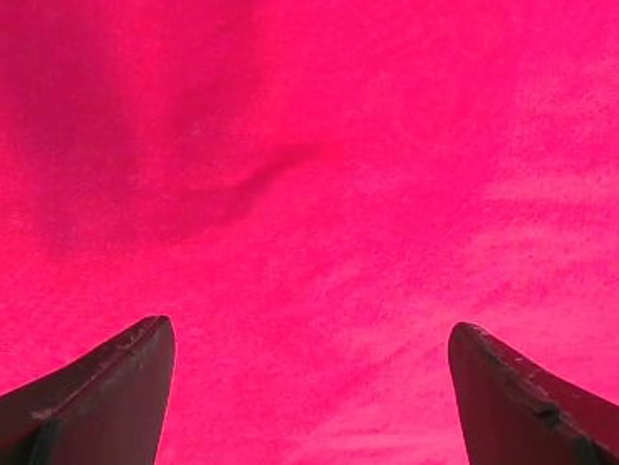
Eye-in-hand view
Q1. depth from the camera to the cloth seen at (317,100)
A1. 17.5 cm.

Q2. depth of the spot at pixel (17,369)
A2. 17.5 cm.

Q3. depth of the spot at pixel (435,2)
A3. 17.6 cm.

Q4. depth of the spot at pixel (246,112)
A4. 16.9 cm.

